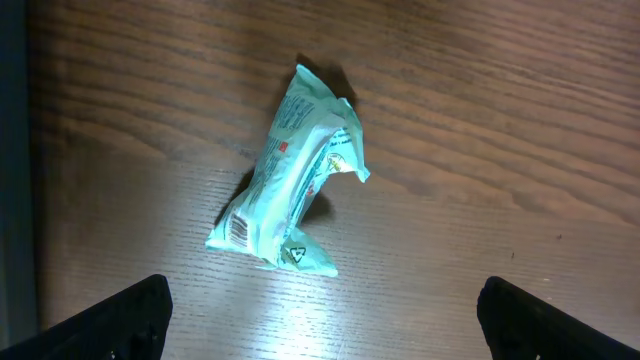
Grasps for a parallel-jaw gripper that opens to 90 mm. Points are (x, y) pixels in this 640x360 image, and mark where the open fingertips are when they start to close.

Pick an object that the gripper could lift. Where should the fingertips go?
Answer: [[238, 156], [329, 203]]

